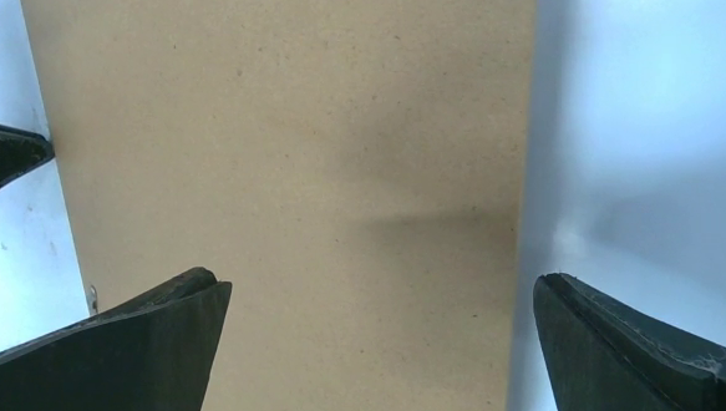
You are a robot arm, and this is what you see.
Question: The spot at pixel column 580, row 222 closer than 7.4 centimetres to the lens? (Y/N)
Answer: N

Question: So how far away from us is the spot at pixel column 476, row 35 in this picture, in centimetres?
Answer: Roughly 15.9 centimetres from the viewpoint.

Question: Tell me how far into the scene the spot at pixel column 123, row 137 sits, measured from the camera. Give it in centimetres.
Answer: Somewhere near 28.7 centimetres.

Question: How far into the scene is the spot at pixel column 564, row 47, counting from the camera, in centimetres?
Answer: I'd say 15.8 centimetres.

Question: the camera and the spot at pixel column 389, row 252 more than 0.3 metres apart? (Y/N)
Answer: N

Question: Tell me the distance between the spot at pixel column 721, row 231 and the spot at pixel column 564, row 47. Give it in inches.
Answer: About 2.7 inches apart.

